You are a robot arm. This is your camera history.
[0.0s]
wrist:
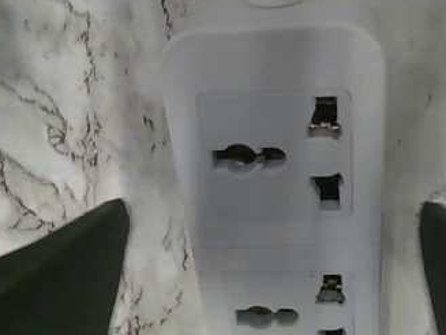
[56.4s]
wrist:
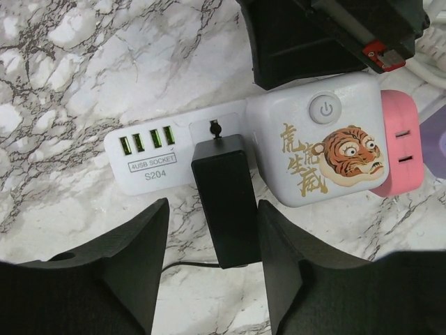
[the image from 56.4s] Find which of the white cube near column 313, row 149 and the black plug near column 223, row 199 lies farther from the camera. the black plug
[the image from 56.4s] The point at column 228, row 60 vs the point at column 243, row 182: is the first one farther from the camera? yes
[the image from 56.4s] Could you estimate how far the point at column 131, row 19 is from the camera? approximately 20.3 cm
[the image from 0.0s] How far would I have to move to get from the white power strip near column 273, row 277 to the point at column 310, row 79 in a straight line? approximately 5.6 cm
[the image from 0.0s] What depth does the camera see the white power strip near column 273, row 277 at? approximately 14.3 cm
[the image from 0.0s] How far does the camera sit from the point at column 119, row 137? approximately 16.4 cm
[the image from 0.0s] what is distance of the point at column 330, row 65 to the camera approximately 11.1 cm
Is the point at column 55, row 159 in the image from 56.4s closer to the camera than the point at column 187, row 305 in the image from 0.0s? no
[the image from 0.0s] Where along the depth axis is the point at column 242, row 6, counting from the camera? approximately 12.7 cm
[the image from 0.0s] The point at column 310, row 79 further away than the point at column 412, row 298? no
